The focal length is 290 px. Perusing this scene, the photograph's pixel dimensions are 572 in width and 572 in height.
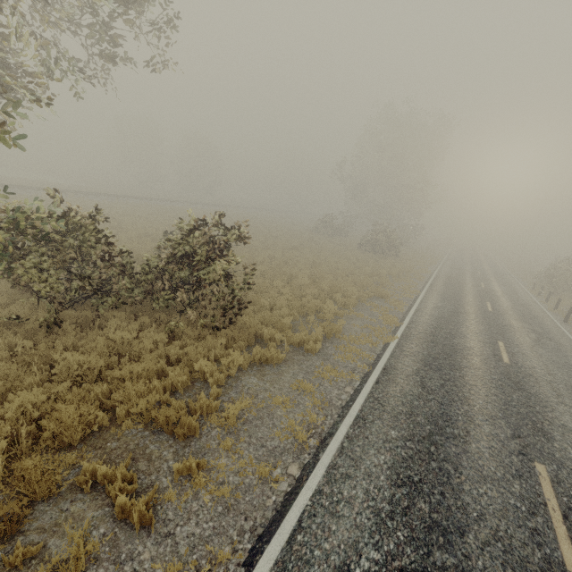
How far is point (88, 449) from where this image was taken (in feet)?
16.0

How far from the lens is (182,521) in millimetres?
4074

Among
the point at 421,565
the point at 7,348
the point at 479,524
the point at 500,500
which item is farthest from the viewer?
the point at 7,348

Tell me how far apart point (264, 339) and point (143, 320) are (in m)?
3.78

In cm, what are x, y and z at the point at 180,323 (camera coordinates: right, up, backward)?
(-319, -112, -861)

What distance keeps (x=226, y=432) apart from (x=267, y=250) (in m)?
17.1

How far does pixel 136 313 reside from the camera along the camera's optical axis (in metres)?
9.35

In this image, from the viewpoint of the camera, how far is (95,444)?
4980 mm

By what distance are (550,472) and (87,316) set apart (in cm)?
1187

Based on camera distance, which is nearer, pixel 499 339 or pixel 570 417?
pixel 570 417

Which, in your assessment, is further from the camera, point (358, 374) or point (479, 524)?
point (358, 374)

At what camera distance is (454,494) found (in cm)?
492

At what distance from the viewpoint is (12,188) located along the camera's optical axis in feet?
89.5

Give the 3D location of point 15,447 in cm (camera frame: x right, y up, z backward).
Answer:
(-452, -270, -478)

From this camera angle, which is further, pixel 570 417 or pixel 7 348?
pixel 570 417

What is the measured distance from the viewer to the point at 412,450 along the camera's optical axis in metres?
5.72

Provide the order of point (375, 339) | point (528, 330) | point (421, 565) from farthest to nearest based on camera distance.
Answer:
point (528, 330) → point (375, 339) → point (421, 565)

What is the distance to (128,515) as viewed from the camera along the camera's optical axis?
3.96 m

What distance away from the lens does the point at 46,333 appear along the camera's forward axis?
729 cm

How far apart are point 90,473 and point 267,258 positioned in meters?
15.9
